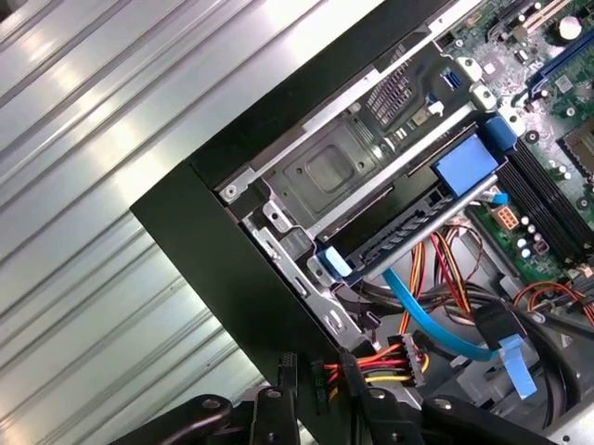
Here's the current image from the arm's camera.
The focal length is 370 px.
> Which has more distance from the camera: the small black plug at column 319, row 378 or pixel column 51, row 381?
pixel column 51, row 381
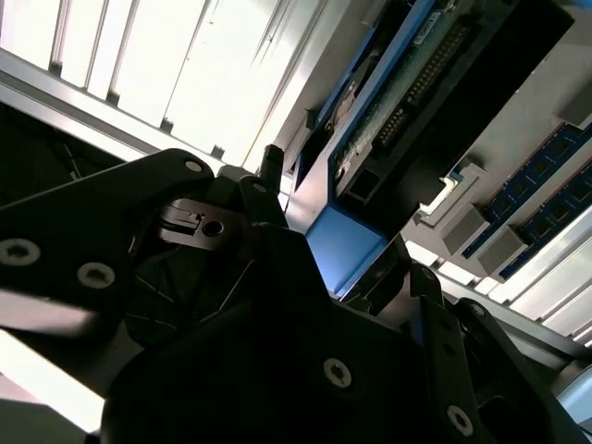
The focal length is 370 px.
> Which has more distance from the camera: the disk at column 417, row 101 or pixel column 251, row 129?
pixel column 251, row 129
